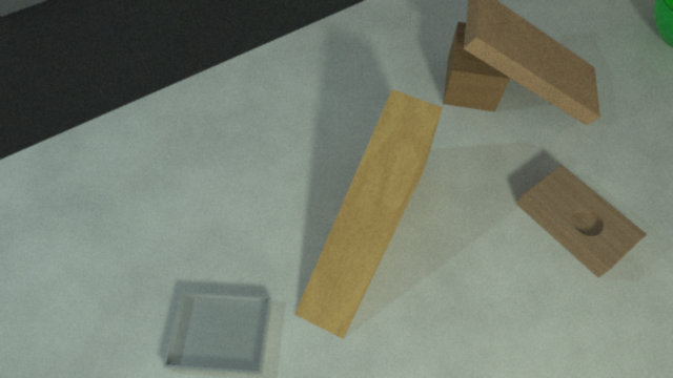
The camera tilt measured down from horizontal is 59°.
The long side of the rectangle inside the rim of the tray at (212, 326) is 0.066 meters.
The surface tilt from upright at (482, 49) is 1°.
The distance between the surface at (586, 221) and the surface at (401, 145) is 0.171 meters.
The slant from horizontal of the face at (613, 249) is 0°.
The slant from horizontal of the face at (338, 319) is 27°.
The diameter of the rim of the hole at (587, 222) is 0.025 meters.
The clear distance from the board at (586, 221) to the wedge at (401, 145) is 0.085 meters.
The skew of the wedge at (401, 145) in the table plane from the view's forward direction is 27°.
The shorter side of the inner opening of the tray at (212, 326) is 0.052 meters.
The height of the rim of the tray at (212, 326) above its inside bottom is 0.008 meters.
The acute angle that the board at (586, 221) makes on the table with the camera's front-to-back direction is 37°.
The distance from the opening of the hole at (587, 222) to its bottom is 0.007 meters.
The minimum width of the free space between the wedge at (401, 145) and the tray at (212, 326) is 0.018 meters.
